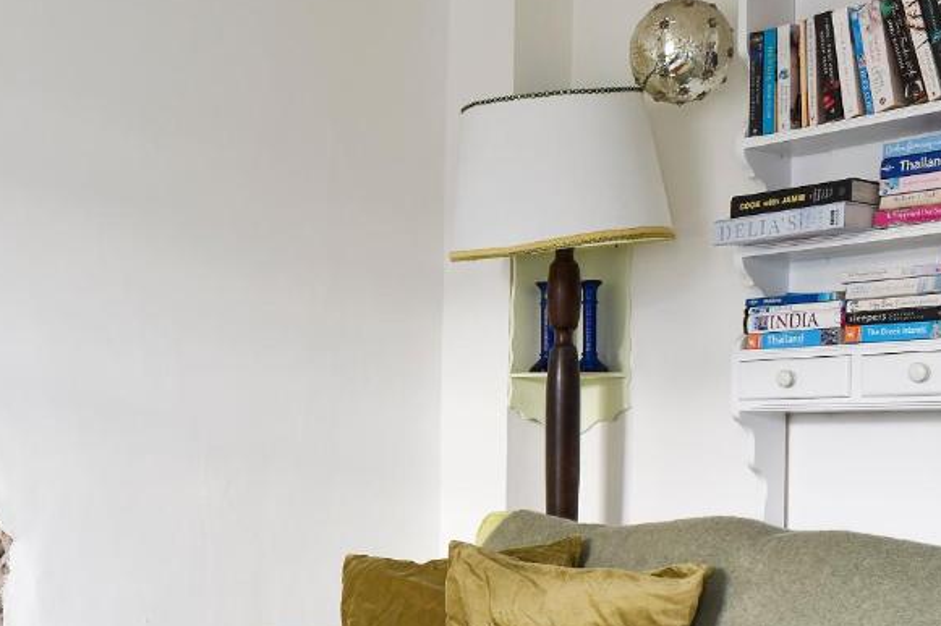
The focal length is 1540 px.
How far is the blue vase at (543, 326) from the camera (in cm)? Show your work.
Opposite edges: (546, 280), (541, 372)
Physical span ≈ 22.2 cm
Apparent span = √((546 - 541)² + (372 - 280)²) = 92 px
Depth = focal length × physical span / apparent span = 1540 × 22.2 / 92 = 371.6 cm
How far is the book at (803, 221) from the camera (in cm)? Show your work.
Opposite edges: (713, 234), (874, 214)
Physical span ≈ 32.7 cm
Apparent span = √((874 - 713)² + (234 - 214)²) = 162 px
Depth = focal length × physical span / apparent span = 1540 × 32.7 / 162 = 310.9 cm
